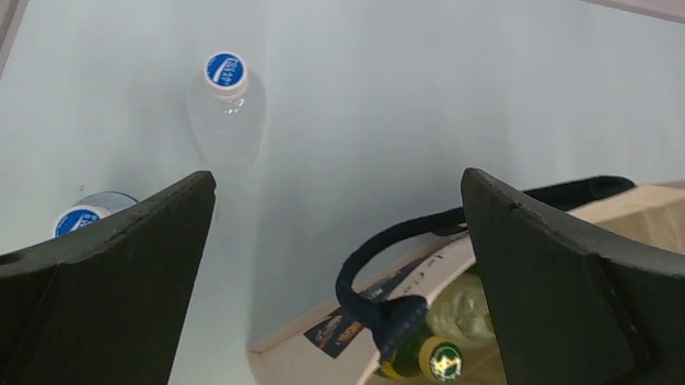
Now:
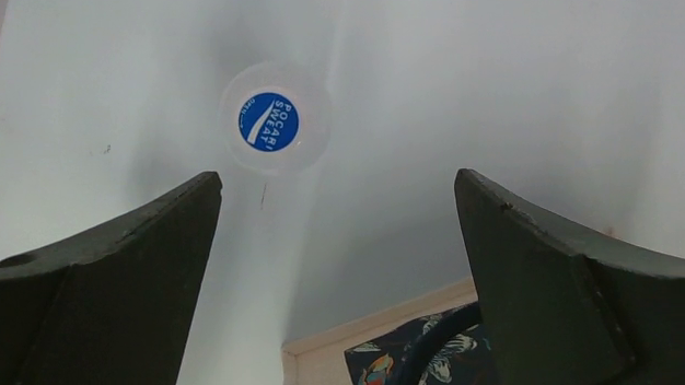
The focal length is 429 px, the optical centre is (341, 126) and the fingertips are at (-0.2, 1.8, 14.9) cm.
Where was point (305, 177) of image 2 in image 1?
[250, 187]
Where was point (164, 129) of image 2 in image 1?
[130, 165]
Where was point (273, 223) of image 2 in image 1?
[227, 234]
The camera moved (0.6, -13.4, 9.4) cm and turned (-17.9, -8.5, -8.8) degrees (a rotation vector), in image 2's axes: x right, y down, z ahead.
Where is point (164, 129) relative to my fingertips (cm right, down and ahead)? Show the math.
Match in image 1: (130, 165)
Lens distortion: small
Corrected for the turn = (130, 165) rotated by (17.9, 8.5, 8.8) degrees = (206, 4)
Shift in y = 4 - 129 = -125 px
Pixels from centre = 4 - 126 = -122 px
Depth = (focal length * move down - pixels from centre * move ahead) / shift = (429 * (-13.4) - (-122) * 9.4) / (-125) = (-5748.6 - (-1146.8)) / (-125) = -4601.8 / (-125) = 36.8 cm
Right of the camera = (x - centre x) * depth / focal length = (164 - 341) * 36.8 / 429 = -15.2 cm
Down from the camera = (y - centre y) * depth / focal length = (129 - 126) * 36.8 / 429 = 0.3 cm
Offset = (right, down, depth) - fingertips = (-15.2, 0.3, 36.8) - (-0.2, 1.8, 14.9) = (-15.0, -1.5, 21.9) cm
Would closing now pinch that exact spot? no
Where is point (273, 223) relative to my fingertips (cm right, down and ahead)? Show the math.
Match in image 1: (227, 234)
Lens distortion: small
Corrected for the turn = (227, 234) rotated by (17.9, 8.5, 8.8) degrees = (291, 84)
Shift in y = 84 - 223 = -139 px
Pixels from centre = 84 - 126 = -42 px
Depth = (focal length * move down - pixels from centre * move ahead) / shift = (429 * (-13.4) - (-42) * 9.4) / (-139) = (-5748.6 - (-394.8)) / (-139) = -5353.8 / (-139) = 38.5 cm
Right of the camera = (x - centre x) * depth / focal length = (273 - 341) * 38.5 / 429 = -6.1 cm
Down from the camera = (y - centre y) * depth / focal length = (223 - 126) * 38.5 / 429 = 8.7 cm
Offset = (right, down, depth) - fingertips = (-6.1, 8.7, 38.5) - (-0.2, 1.8, 14.9) = (-5.9, 6.9, 23.6) cm
Would closing now pinch that exact spot? no
